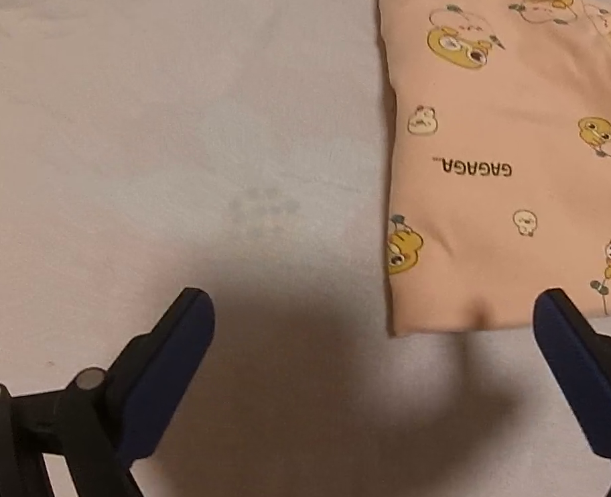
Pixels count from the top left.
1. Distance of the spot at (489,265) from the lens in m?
0.152 m.
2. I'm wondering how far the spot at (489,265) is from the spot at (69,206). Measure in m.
0.201 m.
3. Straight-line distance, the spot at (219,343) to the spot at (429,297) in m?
0.085 m.
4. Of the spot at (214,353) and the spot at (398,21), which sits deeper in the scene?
The spot at (398,21).
